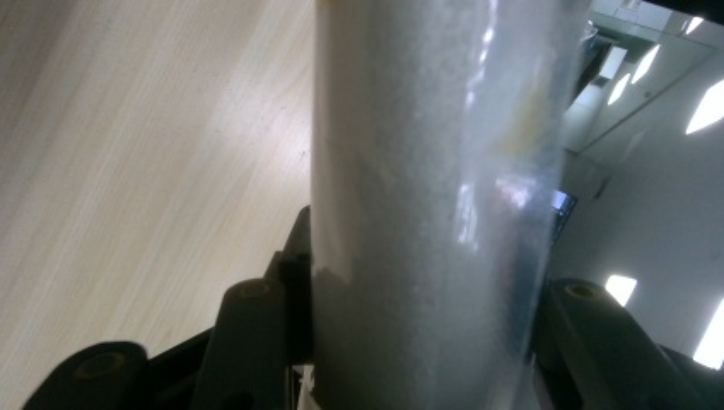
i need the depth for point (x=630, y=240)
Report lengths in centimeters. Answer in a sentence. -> It's about 196.5 centimetres away.
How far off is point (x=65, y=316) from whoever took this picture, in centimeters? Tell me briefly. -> Estimated at 19.7 centimetres.
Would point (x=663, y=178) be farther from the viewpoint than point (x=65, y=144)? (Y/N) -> Y.
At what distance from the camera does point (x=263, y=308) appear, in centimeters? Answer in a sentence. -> The camera is 6.7 centimetres from point (x=263, y=308).
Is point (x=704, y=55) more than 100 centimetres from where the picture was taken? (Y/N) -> Y.
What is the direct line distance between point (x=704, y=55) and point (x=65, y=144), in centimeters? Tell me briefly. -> Approximately 274.9 centimetres.
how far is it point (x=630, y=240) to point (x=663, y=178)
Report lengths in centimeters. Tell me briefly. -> approx 36.4 centimetres
